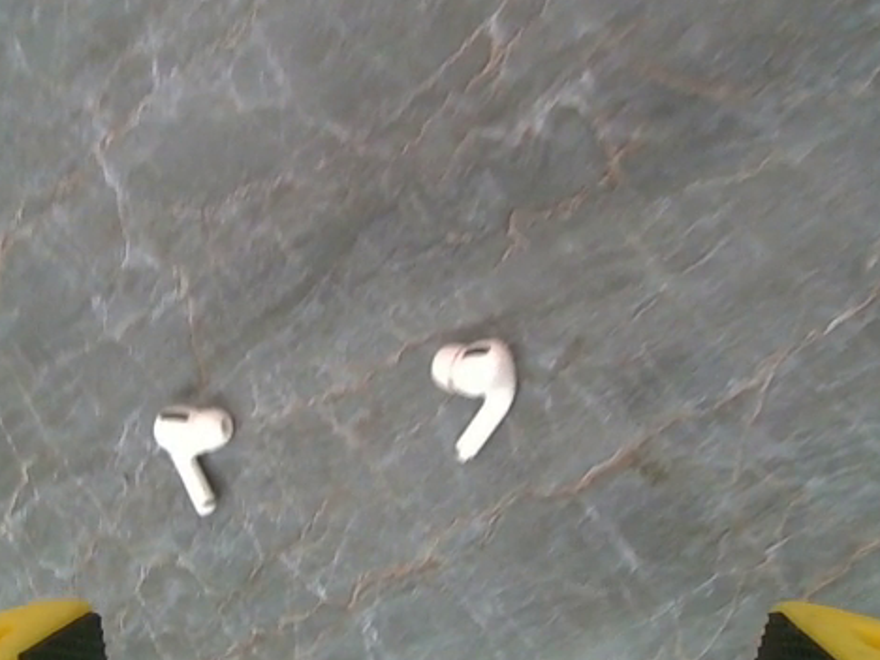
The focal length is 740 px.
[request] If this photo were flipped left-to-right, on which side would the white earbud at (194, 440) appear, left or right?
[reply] right
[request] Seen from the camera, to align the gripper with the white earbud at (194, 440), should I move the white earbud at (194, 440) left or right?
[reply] right
